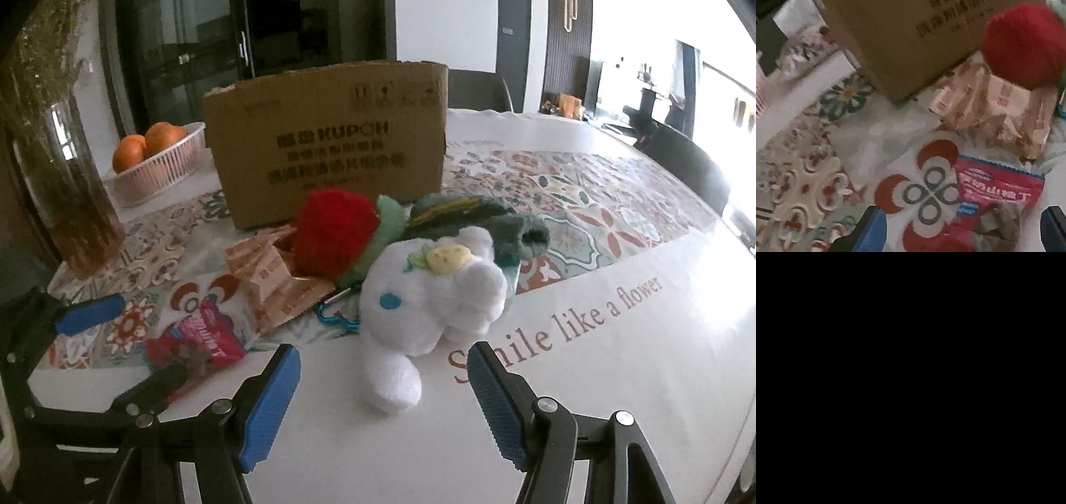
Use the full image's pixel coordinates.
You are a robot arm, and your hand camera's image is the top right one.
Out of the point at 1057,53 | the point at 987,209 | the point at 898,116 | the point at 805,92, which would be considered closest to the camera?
the point at 987,209

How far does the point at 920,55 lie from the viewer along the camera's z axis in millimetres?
259

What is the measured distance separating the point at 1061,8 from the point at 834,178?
0.25 metres

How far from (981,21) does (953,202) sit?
19.0 cm

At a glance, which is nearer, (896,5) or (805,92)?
(896,5)

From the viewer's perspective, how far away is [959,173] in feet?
0.55

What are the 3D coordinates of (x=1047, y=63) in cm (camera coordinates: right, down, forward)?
(9.8, -4.7, 18.3)

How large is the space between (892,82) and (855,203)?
0.11m

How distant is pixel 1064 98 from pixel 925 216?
14.4 centimetres

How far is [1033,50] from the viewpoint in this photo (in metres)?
0.18

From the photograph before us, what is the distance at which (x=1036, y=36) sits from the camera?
0.18m

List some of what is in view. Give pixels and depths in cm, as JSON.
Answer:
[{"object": "open cardboard box", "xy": [929, 7], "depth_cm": 23.9}, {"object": "red plush ball", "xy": [1028, 48], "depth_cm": 18.5}, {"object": "red snack packet", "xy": [989, 230], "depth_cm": 13.7}]

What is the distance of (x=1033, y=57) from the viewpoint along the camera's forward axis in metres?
0.18

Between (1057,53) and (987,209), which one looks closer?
(987,209)

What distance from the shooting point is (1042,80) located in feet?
0.63

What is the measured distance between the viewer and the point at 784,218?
0.24 m

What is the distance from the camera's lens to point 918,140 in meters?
0.24

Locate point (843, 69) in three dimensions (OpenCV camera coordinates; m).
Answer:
(-0.104, -0.085, 0.409)
